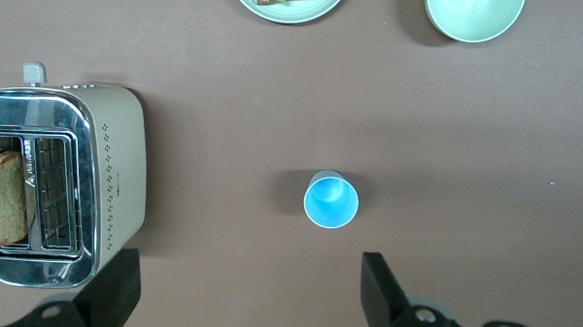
how much do we shift the wrist sideways to center the fingers on the toaster @ [76, 135]
(Unit: mm) Leave out the unit. Positive means right. -> -226
From the tips of the fingers, how far forward along the approach axis is the toaster @ [76, 135] in mm? Leave out the unit. -> 283
vertical offset of the toaster @ [76, 135] from the tool axis in the tool frame in mm? Leave out the unit. Positive means up. -> +32
